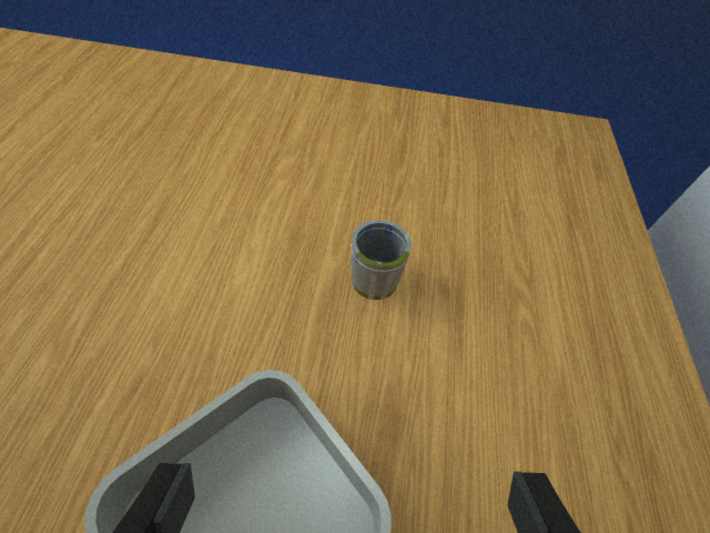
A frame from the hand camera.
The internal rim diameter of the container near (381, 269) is 46 mm.
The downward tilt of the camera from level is 54°.
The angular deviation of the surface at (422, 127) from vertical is 90°.
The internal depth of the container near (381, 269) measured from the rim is 54 mm.
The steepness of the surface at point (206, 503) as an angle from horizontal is 0°.
